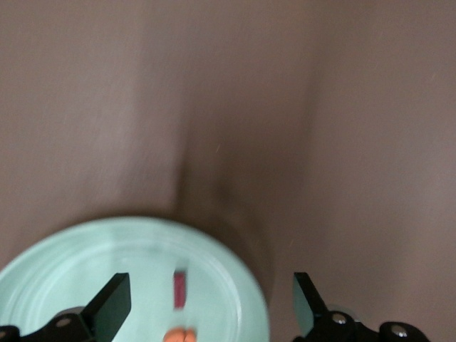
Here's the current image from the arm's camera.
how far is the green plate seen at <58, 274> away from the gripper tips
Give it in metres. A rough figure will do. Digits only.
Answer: 0.11
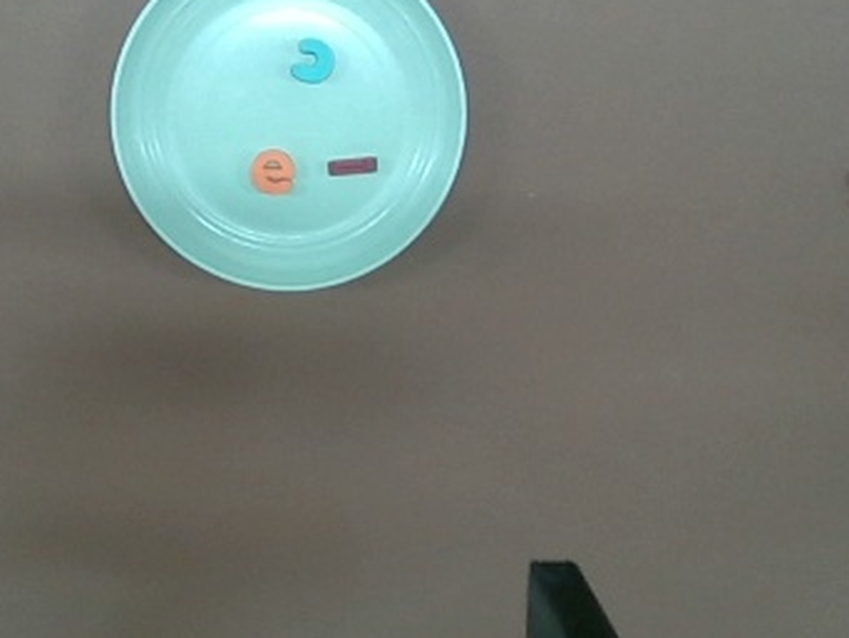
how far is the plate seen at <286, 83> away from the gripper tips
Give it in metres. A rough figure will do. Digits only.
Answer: 0.41
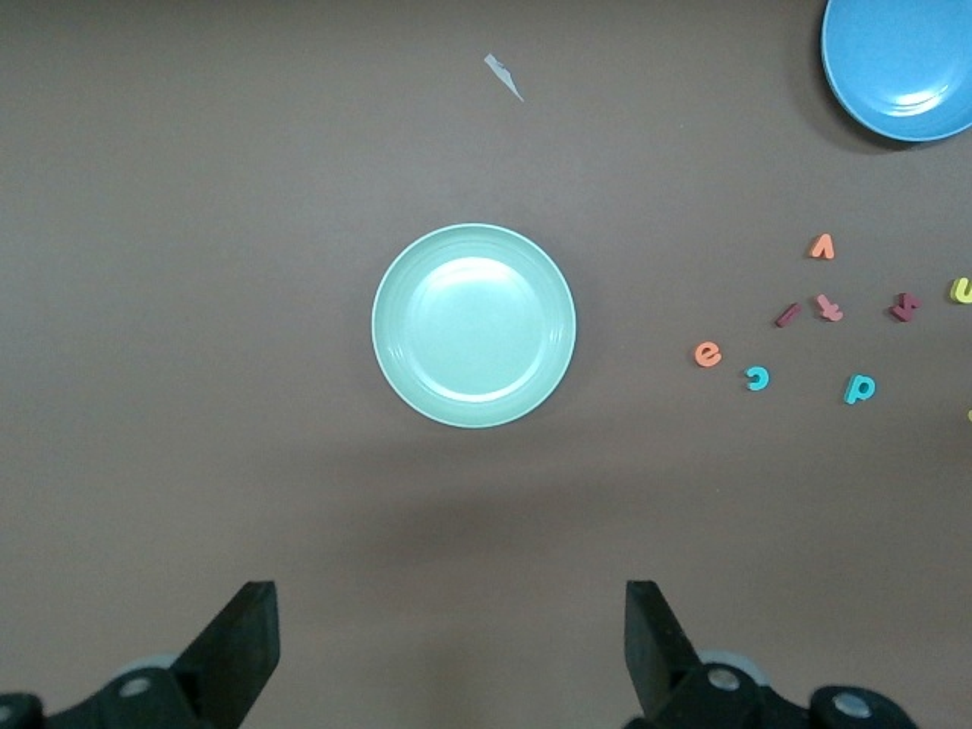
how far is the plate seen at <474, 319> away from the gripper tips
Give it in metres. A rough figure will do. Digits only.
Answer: 0.44
